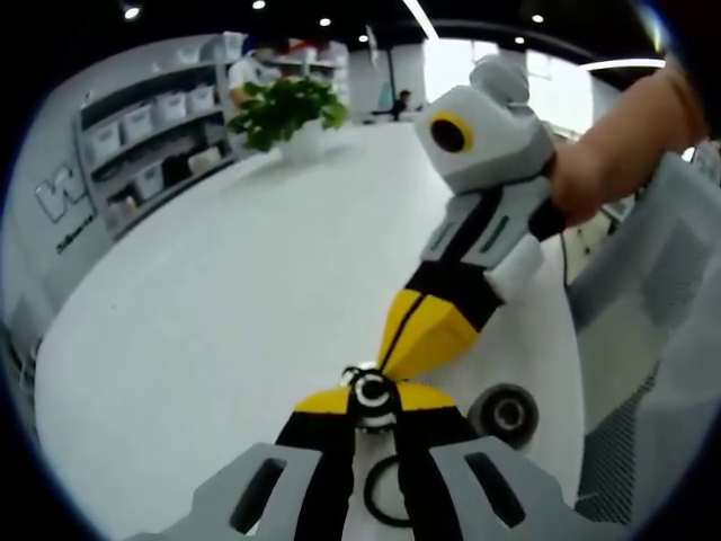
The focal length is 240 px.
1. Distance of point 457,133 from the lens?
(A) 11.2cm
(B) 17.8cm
A
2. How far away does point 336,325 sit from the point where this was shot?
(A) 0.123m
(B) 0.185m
B
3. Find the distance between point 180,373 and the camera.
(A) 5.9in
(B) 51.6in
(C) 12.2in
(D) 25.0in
A
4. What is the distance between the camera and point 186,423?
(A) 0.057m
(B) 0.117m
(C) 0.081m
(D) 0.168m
B
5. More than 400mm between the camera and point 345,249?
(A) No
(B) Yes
A
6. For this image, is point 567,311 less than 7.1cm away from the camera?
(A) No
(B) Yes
A
